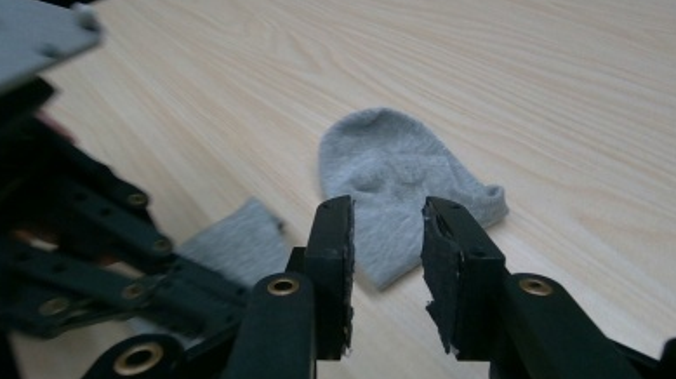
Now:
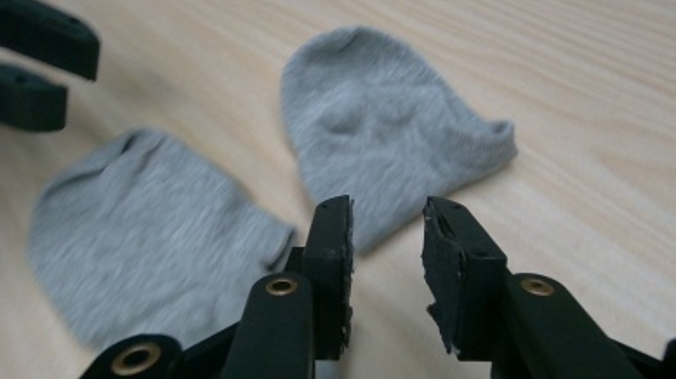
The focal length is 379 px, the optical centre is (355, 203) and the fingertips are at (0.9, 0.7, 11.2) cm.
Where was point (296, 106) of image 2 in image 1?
[330, 167]
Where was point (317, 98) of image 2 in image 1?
[347, 162]
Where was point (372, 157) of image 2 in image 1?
[391, 211]
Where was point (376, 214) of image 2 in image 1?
[393, 256]
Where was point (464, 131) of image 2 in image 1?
[465, 192]
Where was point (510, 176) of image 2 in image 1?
[502, 230]
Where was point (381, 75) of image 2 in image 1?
[399, 145]
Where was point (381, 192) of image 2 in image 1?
[398, 239]
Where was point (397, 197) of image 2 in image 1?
[410, 243]
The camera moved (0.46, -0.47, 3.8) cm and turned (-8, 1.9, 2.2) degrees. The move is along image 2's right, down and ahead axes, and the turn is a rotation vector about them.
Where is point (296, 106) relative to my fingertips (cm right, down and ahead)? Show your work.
Match in image 1: (330, 167)
Lens distortion: small
Corrected for the turn = (330, 167) rotated by (8, -1.9, -2.2) degrees = (314, 114)
Parallax in x = 314 - 296 = 18 px
Pixels from centre = 314 - 355 = -41 px
Depth = (focal length * move right - pixels from centre * move ahead) / parallax = (379 * 0.46 - (-41) * 3.8) / 18 = (174.34 - (-155.8)) / 18 = 330.14 / 18 = 18.3 cm
Right of the camera = (x - centre x) * depth / focal length = (296 - 355) * 18.3 / 379 = -2.8 cm
Down from the camera = (y - centre y) * depth / focal length = (106 - 203) * 18.3 / 379 = -4.7 cm
Offset = (right, down, depth) - fingertips = (-2.8, -4.7, 18.3) - (0.9, 0.7, 11.2) = (-3.7, -5.4, 7.1) cm
If I closed now, would that point be between the fingertips? no
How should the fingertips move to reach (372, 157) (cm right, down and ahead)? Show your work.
Match in image 1: (391, 211)
Lens distortion: small
Corrected for the turn = (391, 211) rotated by (8, -1.9, -2.2) degrees = (378, 157)
Parallax in x = 378 - 372 = 6 px, too small to triangulate
Depth by eye: about 15.6 cm
Right of the camera = (x - centre x) * depth / focal length = (372 - 355) * 15.6 / 379 = 0.7 cm
Down from the camera = (y - centre y) * depth / focal length = (157 - 203) * 15.6 / 379 = -1.9 cm
Offset = (right, down, depth) - fingertips = (0.7, -1.9, 15.6) - (0.9, 0.7, 11.2) = (-0.2, -2.6, 4.4) cm
If I closed now, would that point be between the fingertips? no
